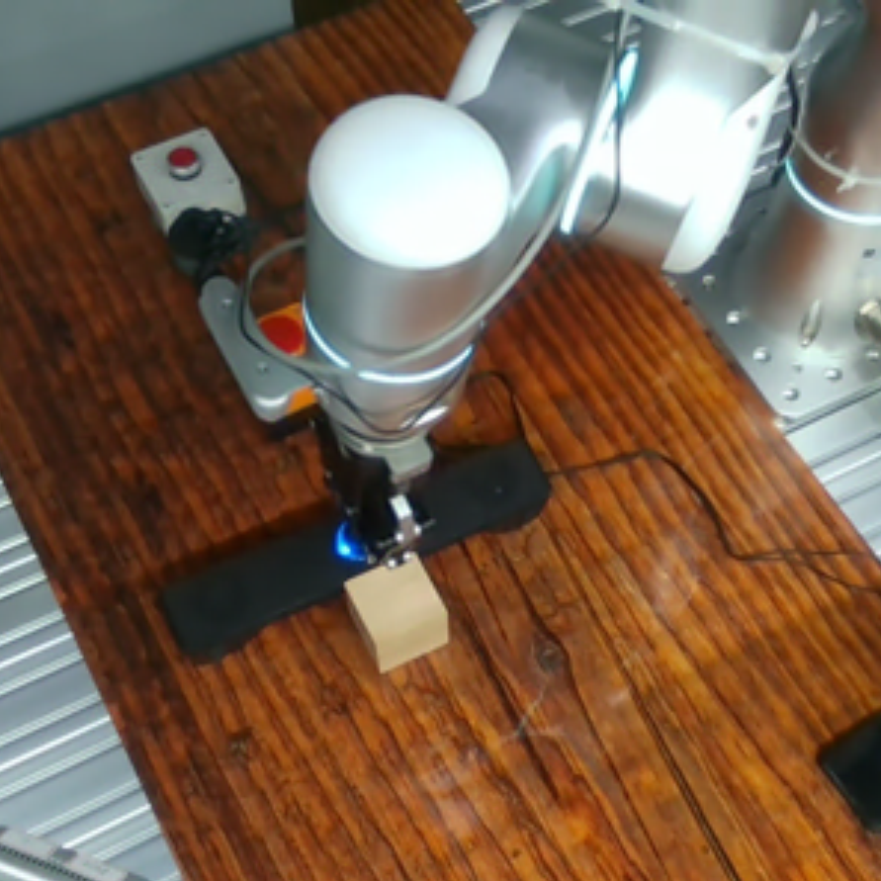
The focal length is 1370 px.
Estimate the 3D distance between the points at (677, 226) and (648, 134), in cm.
5.0
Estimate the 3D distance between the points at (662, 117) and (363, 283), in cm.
17.8
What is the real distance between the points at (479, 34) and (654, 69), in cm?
9.4
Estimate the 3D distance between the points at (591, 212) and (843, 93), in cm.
37.0
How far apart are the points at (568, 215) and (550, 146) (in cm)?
5.9
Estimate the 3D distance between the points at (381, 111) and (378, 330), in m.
0.117
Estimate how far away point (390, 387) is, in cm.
75.0
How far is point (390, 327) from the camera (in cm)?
68.6
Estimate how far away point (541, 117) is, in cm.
68.0
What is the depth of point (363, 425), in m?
0.789
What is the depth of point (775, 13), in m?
0.664
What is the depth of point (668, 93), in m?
0.690
